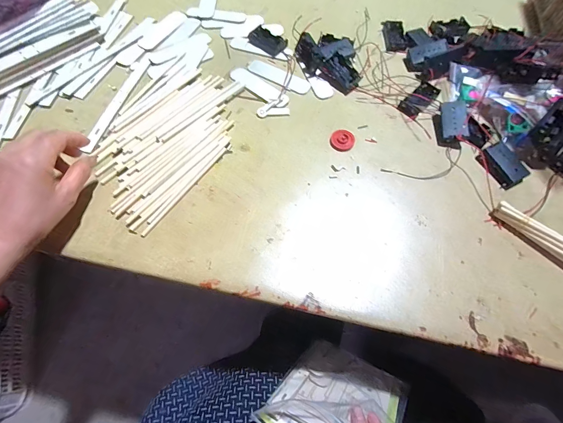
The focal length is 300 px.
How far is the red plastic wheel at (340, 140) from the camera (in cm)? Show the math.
Opposite edges: (329, 140), (355, 140)
True size: about 3.6 cm
Size in the image = 355 - 329 = 26 px
Distance = focal length * true size / size in the image = 300 * 3.6 / 26 = 41.5 cm
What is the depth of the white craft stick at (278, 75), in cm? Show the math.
Opposite edges: (249, 64), (309, 90)
True size: about 10.3 cm
Size in the image = sqrt((309 - 249)^2 + (90 - 64)^2) = 65 px
Distance = focal length * true size / size in the image = 300 * 10.3 / 65 = 47.5 cm
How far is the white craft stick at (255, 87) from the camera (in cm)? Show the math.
Opposite edges: (232, 70), (286, 104)
True size: about 9.6 cm
Size in the image = sqrt((286 - 232)^2 + (104 - 70)^2) = 64 px
Distance = focal length * true size / size in the image = 300 * 9.6 / 64 = 45.0 cm
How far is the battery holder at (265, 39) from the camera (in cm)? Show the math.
Opposite edges: (250, 31), (283, 51)
True size: about 6.2 cm
Size in the image = sqrt((283 - 250)^2 + (51 - 31)^2) = 39 px
Distance = focal length * true size / size in the image = 300 * 6.2 / 39 = 47.7 cm
